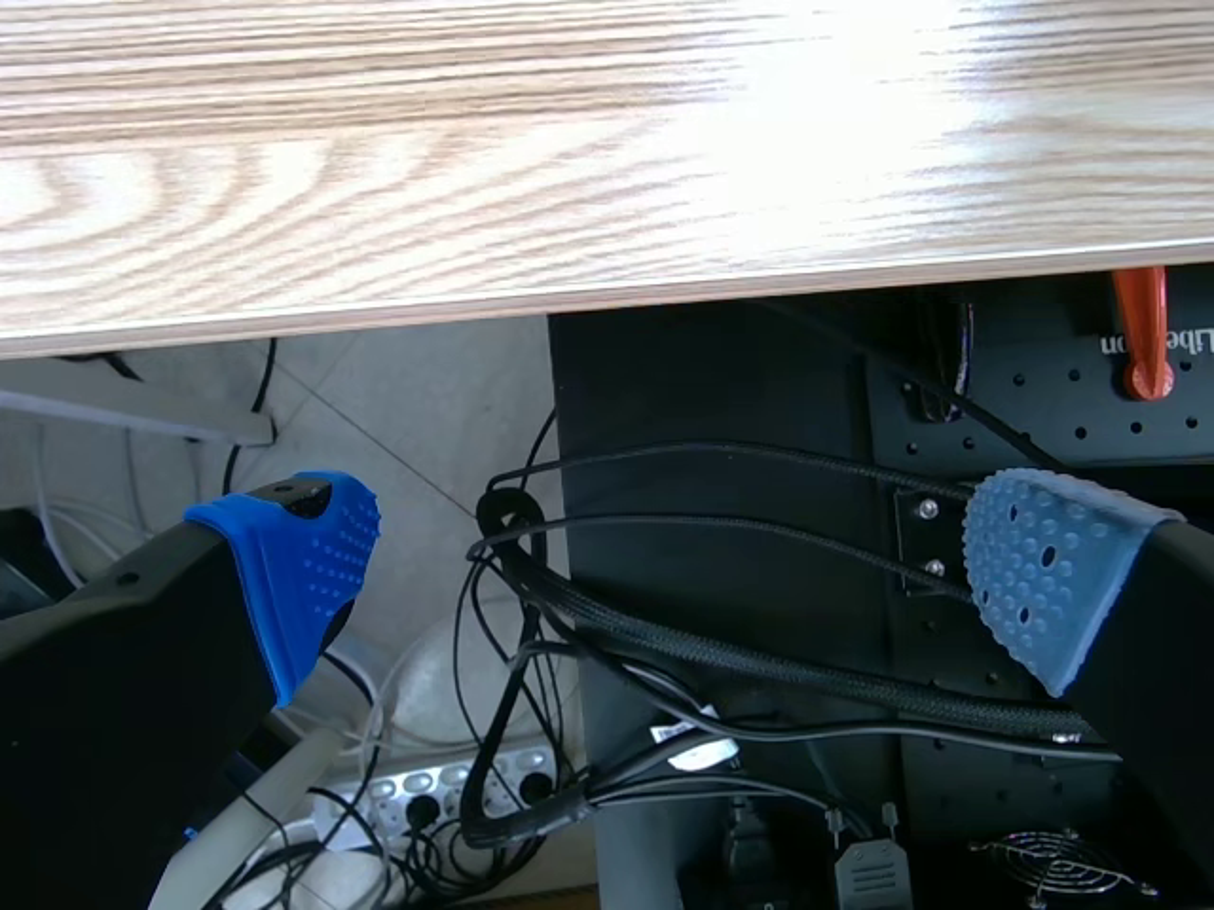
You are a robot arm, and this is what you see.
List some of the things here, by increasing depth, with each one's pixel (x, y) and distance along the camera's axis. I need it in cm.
1. metal fan guard: [1049, 863], 34.2 cm
2. orange clamp handle: [1140, 294], 36.0 cm
3. white power strip: [387, 797], 79.6 cm

